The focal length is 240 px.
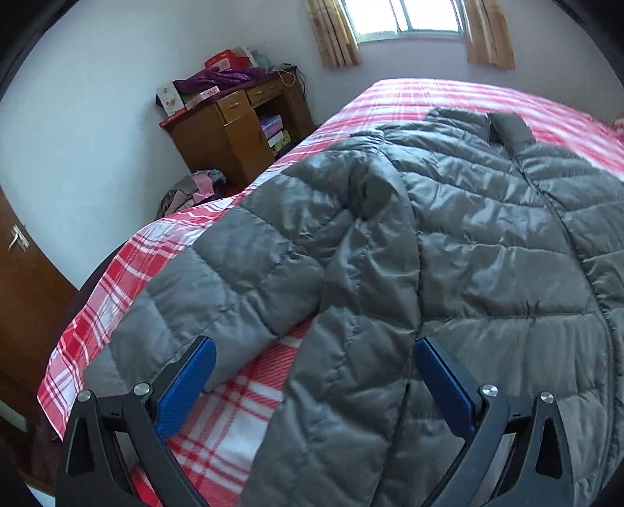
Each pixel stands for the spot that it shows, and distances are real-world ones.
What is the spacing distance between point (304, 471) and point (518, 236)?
0.202 m

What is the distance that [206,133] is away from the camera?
4.030ft

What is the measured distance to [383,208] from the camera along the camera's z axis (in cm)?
16.1

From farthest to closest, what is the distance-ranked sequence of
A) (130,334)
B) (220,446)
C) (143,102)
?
(143,102)
(130,334)
(220,446)

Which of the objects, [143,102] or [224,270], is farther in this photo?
[143,102]

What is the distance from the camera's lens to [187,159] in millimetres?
1473

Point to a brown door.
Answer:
(23, 281)

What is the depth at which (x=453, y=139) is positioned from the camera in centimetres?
22.6

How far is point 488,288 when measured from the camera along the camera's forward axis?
0.379ft

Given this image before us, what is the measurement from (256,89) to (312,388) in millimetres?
1789

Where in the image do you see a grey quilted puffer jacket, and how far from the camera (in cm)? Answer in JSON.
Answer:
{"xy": [487, 233], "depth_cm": 13.5}

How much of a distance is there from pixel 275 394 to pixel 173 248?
23.5 cm

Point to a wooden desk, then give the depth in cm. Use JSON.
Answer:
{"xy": [233, 132], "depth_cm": 122.4}

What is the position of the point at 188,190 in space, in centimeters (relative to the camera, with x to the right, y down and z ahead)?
(-77.1, -48.7, 128.1)

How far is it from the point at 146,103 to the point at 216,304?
1.802 meters

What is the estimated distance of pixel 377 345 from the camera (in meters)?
0.121

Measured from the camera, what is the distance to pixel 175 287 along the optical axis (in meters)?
0.194

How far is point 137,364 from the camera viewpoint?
0.466 ft

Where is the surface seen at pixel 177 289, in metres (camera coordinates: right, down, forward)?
(-0.123, 0.018, 0.192)

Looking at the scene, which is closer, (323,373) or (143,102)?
(323,373)
